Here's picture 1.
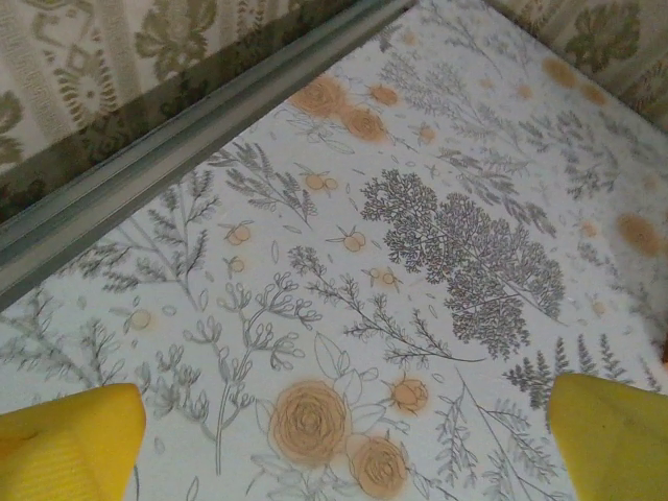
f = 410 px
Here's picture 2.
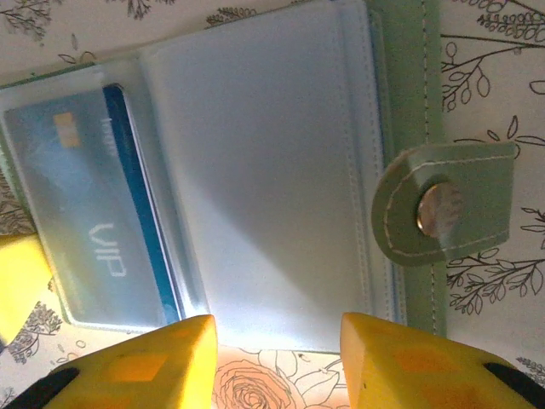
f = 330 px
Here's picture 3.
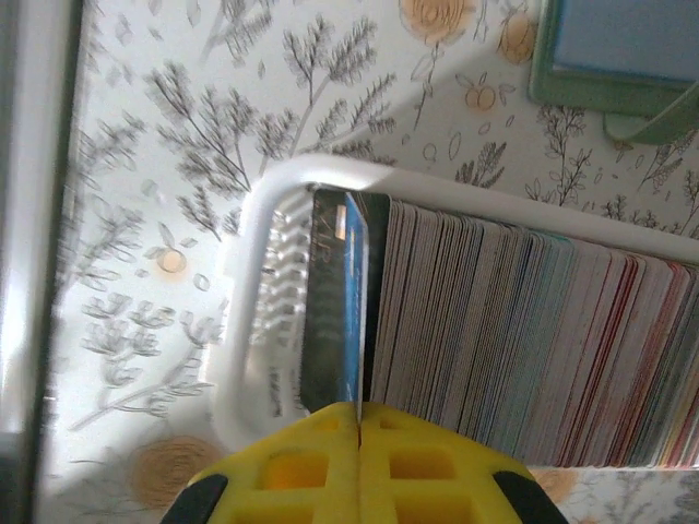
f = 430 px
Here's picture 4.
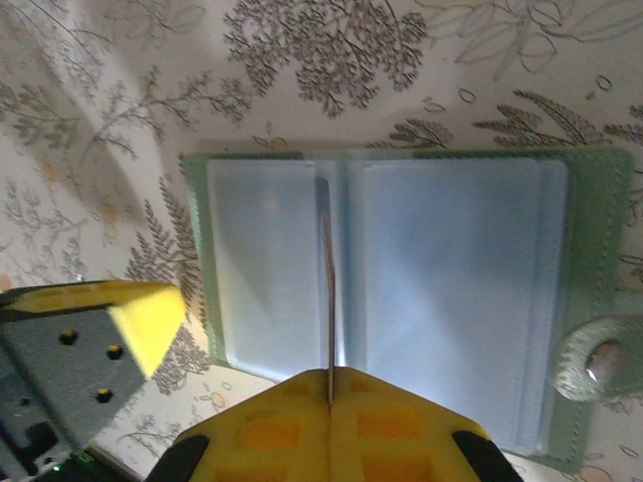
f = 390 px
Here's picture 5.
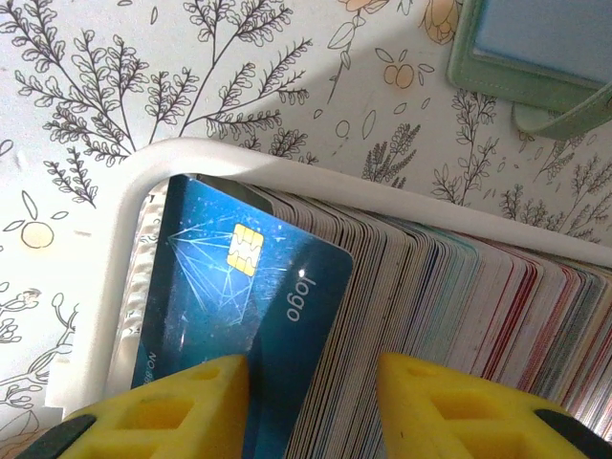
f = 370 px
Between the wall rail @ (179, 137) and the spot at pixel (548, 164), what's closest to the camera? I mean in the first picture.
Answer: the wall rail @ (179, 137)
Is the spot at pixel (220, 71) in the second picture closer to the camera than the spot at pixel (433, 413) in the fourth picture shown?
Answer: nope
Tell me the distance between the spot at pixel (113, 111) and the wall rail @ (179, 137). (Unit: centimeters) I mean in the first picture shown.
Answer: approximately 5 centimeters
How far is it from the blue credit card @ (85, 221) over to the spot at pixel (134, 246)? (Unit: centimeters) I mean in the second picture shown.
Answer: approximately 2 centimeters
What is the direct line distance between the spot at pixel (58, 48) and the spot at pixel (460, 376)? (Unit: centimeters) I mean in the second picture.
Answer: approximately 15 centimeters
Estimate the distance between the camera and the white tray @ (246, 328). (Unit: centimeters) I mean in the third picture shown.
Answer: approximately 17 centimeters
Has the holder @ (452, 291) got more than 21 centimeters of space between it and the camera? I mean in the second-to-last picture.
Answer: nope
